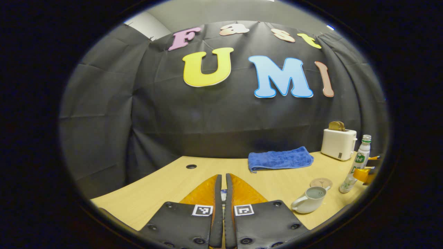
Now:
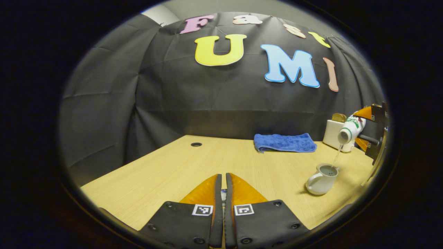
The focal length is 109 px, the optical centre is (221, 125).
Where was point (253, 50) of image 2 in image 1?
[241, 64]
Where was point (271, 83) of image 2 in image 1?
[262, 100]
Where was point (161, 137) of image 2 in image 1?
[159, 158]
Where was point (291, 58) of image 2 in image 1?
[281, 68]
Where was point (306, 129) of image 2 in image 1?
[302, 142]
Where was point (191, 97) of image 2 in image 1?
[183, 120]
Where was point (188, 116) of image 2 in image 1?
[182, 138]
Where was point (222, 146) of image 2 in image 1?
[217, 167]
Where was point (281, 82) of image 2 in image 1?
[272, 97]
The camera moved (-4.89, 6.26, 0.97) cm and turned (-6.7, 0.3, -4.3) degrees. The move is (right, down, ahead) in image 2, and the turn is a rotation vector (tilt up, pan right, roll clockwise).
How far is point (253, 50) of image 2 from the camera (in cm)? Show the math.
Same point in image 1: (241, 64)
Lens distortion: too large to triangulate
Estimated depth ≈ 52.9 cm
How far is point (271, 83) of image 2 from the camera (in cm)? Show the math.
Same point in image 1: (262, 100)
Lens distortion: too large to triangulate
Estimated depth ≈ 55.0 cm
